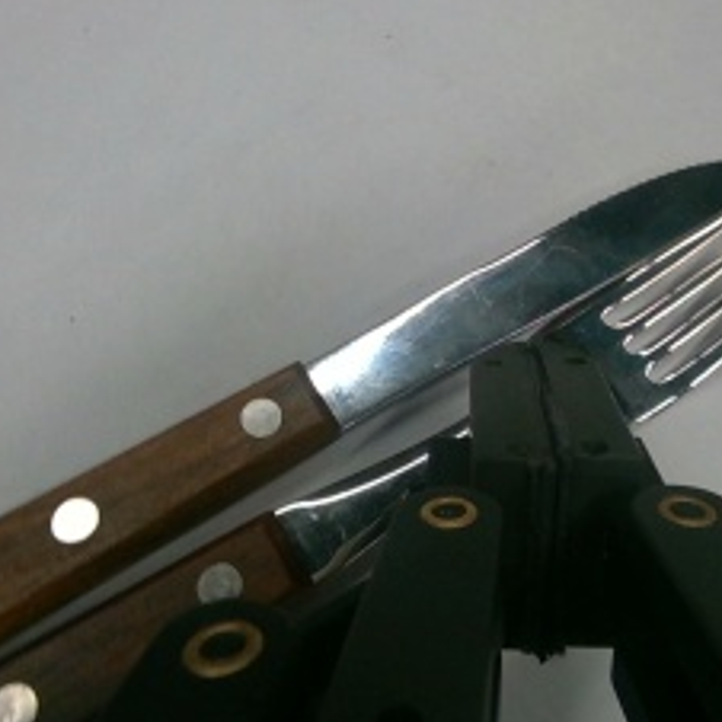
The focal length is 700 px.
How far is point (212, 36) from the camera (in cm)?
14.3
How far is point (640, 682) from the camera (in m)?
0.07
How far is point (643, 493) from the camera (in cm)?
7.2
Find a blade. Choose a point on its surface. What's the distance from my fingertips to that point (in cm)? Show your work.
Where the fingertips would meet: at (522, 400), depth ≈ 11.4 cm
Blade: at (592, 250), depth ≈ 10.6 cm
Ahead = object depth - fingertip depth = 10.6 - 11.4 = -0.8 cm
Right of the fingertips ≈ 1.0 cm
Down from the fingertips ≈ -2.3 cm
Total distance = sqrt(ahead^2 + right^2 + down^2) = sqrt((-0.8)^2 + 1.0^2 + (-2.3)^2) = 2.6 cm
